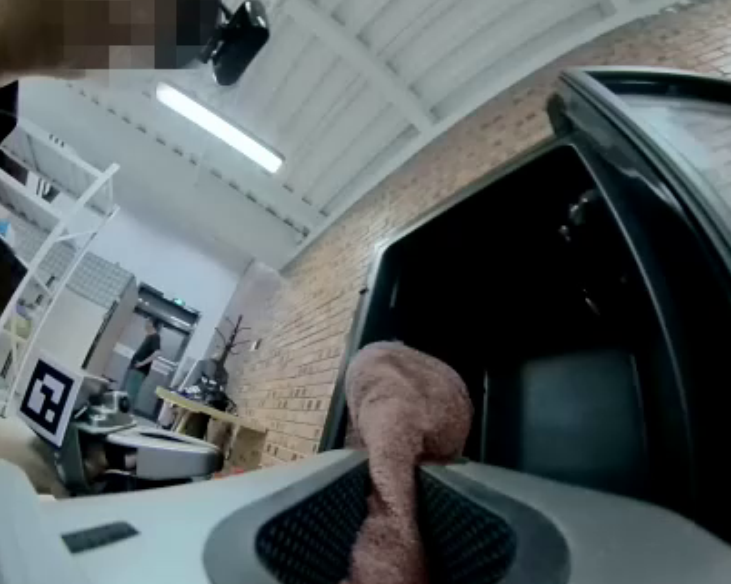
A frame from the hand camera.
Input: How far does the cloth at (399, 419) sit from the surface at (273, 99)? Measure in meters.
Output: 2.60
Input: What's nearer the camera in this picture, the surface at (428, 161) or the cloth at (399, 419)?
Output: cloth at (399, 419)
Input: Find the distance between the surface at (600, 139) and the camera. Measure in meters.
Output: 0.16
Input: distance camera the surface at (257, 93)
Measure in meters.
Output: 1.95
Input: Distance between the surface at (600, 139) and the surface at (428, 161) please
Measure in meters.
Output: 1.46
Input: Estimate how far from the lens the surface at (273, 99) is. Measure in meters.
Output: 1.98
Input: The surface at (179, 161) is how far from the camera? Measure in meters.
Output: 2.58
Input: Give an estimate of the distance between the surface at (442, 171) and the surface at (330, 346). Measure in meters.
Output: 1.00
